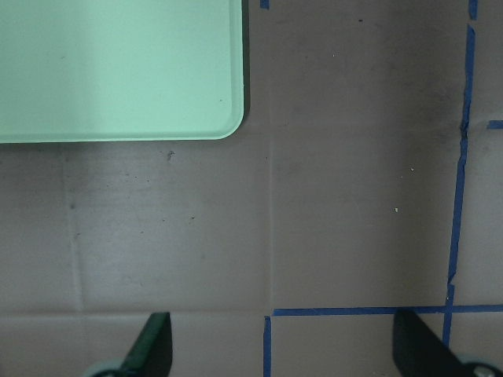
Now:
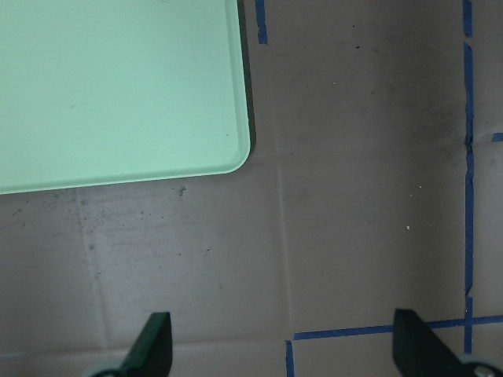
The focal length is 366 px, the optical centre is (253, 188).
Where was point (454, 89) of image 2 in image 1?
[454, 72]
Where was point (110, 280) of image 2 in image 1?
[89, 241]
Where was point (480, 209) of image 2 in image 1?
[470, 196]
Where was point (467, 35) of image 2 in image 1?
[471, 17]
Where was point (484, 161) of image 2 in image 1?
[478, 148]
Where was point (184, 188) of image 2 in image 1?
[172, 152]
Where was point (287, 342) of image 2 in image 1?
[266, 317]
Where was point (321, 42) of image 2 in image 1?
[323, 11]
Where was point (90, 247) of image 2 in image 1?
[71, 206]
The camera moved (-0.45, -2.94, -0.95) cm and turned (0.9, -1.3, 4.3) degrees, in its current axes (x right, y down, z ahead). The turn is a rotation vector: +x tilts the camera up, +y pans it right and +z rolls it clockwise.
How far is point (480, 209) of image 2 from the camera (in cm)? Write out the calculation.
Match in image 1: (470, 196)
Lens distortion: small
With the camera's turn undone = (470, 196) rotated by (-0.9, 1.3, -4.3) degrees = (482, 185)
Parallax in y = 185 - 209 = -24 px
Pixels from centre = 185 - 188 = -3 px
Depth = (focal length * move down - pixels from centre * move ahead) / parallax = (366 * (-2.94) - (-3) * (-0.95)) / (-24) = (-1076.04 - 2.85) / (-24) = -1078.89 / (-24) = 45.0 cm
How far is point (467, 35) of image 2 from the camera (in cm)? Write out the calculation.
Match in image 1: (471, 17)
Lens distortion: small
With the camera's turn undone = (471, 17) rotated by (-0.9, 1.3, -4.3) degrees = (467, 5)
Parallax in y = 5 - 35 = -30 px
Pixels from centre = 5 - 188 = -183 px
Depth = (focal length * move down - pixels from centre * move ahead) / parallax = (366 * (-2.94) - (-183) * (-0.95)) / (-30) = (-1076.04 - 173.85) / (-30) = -1249.89 / (-30) = 41.7 cm
